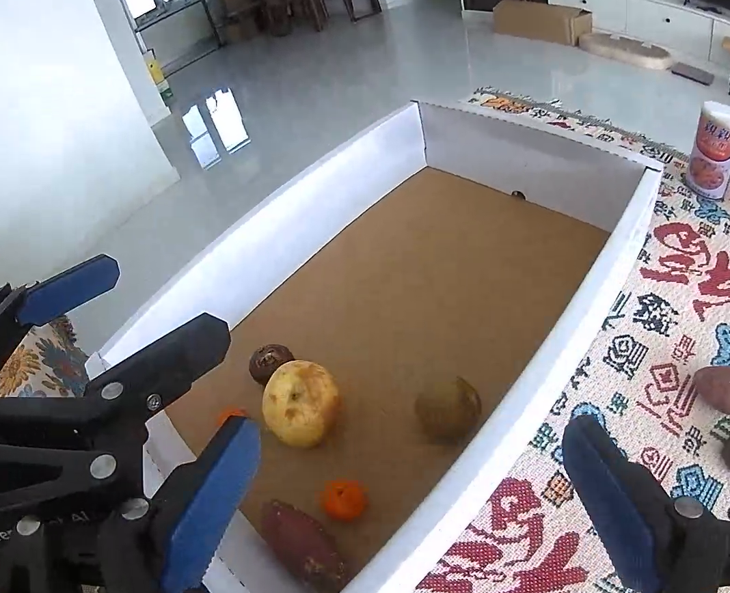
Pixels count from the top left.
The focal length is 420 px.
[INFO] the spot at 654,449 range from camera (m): 0.26
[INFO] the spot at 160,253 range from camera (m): 1.61
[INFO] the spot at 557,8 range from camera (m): 2.02
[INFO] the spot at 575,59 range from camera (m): 1.98
